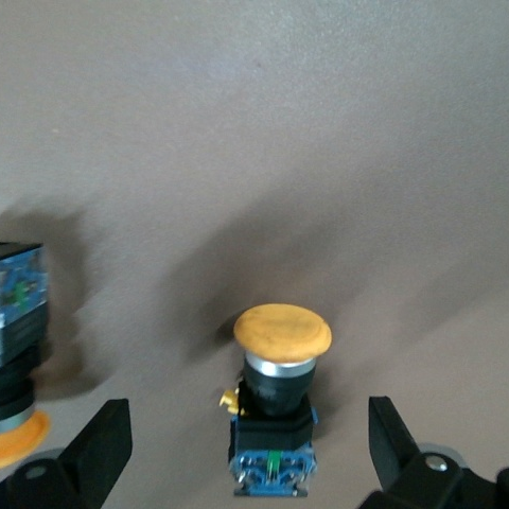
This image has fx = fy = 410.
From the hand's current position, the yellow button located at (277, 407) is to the right.
